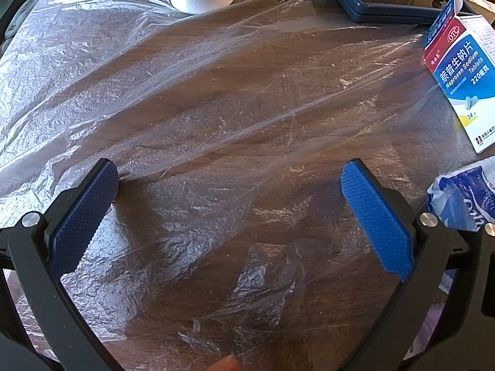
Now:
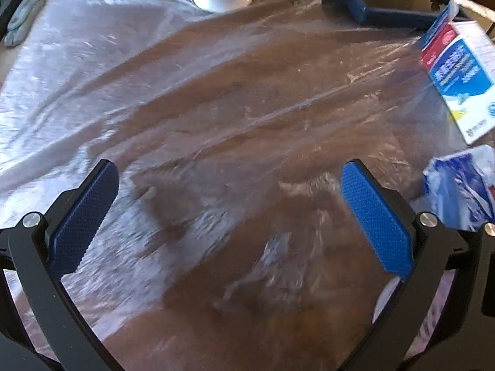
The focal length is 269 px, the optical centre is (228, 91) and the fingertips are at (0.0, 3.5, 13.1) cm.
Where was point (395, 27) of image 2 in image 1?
[394, 24]
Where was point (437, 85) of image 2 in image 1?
[442, 88]
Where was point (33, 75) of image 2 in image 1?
[8, 86]
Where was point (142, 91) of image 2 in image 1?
[110, 102]
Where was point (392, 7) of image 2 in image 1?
[389, 2]
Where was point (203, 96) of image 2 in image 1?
[175, 107]
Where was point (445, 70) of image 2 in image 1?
[451, 70]
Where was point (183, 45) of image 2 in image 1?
[157, 51]
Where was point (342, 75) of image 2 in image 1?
[334, 80]
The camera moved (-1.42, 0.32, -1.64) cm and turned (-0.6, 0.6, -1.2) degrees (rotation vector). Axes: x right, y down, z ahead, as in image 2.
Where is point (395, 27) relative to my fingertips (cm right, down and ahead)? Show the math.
Same point in image 1: (394, 24)
Lens distortion: too large to triangulate
Depth by eye ≈ 18.1 cm
Right of the camera ≈ 13.5 cm
Down from the camera ≈ -5.2 cm
From the fingertips = (right, down, depth) - fingertips = (13.5, -5.2, 18.1) - (0.0, 3.5, 13.1) = (13.5, -8.7, 5.0) cm
If I closed now, would that point be between the fingertips? no
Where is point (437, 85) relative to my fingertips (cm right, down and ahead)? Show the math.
Same point in image 1: (442, 88)
Lens distortion: too large to triangulate
Depth by eye ≈ 15.1 cm
Right of the camera ≈ 15.1 cm
Down from the camera ≈ -0.4 cm
From the fingertips = (right, down, depth) - fingertips = (15.1, -0.4, 15.1) - (0.0, 3.5, 13.1) = (15.1, -3.9, 2.0) cm
If I closed now, would that point be between the fingertips? no
